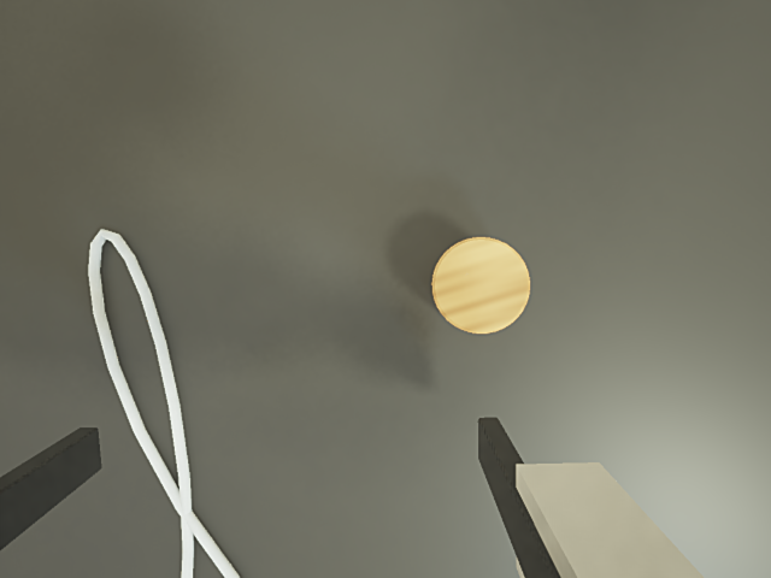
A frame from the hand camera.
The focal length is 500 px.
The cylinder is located 66 mm from the end effector's fingertips.
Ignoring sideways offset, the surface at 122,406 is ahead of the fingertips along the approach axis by 47 mm.
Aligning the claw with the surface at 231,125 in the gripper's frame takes 30 mm left and 92 mm up.
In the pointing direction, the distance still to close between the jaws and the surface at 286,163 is 54 mm.
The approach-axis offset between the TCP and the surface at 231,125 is 59 mm.
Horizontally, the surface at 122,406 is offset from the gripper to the left.
